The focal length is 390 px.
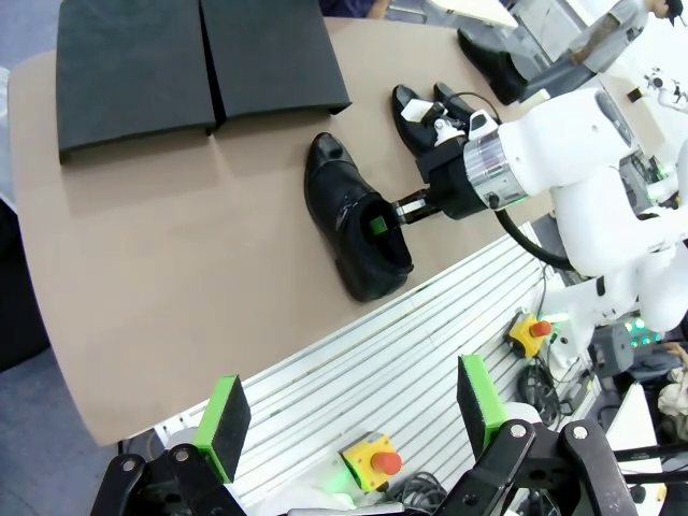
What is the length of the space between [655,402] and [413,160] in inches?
102.96

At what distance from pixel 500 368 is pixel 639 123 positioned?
215.4 centimetres

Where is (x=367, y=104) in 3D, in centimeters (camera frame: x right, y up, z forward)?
(3.9, 30.3, 69.9)

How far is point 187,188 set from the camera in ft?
1.626

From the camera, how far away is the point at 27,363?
3.152ft

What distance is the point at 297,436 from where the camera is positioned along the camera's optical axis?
1.945 ft

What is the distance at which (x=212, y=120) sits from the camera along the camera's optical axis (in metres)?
0.470

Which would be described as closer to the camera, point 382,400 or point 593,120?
point 593,120

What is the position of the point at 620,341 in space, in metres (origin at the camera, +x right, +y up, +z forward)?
(1.510, -0.423, 1.748)

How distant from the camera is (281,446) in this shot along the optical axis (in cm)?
57.6

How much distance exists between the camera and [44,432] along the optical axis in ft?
3.015

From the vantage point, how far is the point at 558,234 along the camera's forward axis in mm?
2467

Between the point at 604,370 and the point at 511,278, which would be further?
the point at 604,370

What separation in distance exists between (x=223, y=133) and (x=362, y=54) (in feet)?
1.278

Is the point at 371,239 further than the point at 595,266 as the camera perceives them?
Yes

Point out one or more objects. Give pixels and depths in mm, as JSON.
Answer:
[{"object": "stand", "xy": [195, 65], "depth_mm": 461}, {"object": "glossy black shoe", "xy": [352, 225], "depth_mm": 507}]

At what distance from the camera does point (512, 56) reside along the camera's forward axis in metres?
0.903

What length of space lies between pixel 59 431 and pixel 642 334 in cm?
316.6
